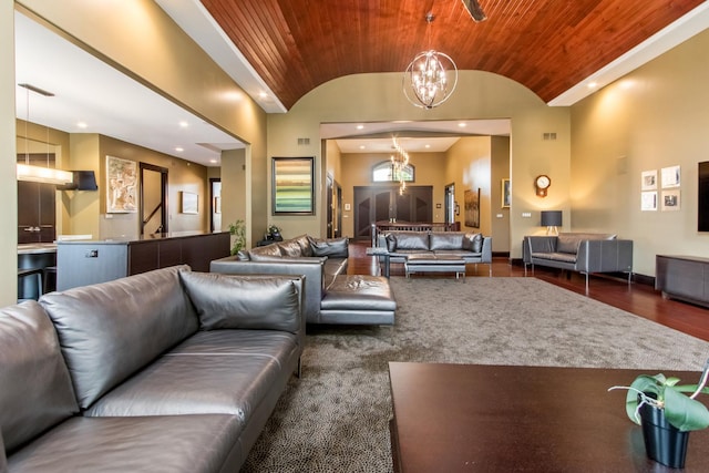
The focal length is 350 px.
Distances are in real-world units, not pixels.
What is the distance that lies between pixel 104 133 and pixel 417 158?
35.3 ft

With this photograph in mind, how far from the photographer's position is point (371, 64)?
733cm

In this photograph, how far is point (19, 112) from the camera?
5129mm

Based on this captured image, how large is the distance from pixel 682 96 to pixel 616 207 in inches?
79.5

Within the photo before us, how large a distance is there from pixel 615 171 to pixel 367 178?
30.7ft

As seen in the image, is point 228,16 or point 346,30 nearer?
point 228,16

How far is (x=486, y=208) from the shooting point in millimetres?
9867

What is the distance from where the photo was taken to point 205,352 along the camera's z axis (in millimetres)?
1752

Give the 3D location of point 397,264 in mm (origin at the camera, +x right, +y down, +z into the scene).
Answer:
(1011, 656, 8250)

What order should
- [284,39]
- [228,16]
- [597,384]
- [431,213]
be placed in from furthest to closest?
[431,213] > [284,39] > [228,16] > [597,384]

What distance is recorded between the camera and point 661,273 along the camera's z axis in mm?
4766

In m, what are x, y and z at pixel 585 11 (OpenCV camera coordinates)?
(3.30, -3.21, 4.97)

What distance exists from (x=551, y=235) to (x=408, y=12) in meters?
5.37

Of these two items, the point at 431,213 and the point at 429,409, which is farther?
the point at 431,213

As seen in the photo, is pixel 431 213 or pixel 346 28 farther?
pixel 431 213

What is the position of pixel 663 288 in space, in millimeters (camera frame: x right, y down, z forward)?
(4217, 712, 4758)

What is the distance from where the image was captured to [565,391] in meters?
1.41

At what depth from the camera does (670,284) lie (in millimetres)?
4625

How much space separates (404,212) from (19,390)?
1416 centimetres

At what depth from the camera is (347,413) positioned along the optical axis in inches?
76.2

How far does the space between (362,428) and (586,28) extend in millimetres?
6463

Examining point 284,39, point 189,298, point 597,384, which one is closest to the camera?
point 597,384

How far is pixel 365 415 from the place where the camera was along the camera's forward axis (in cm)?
191
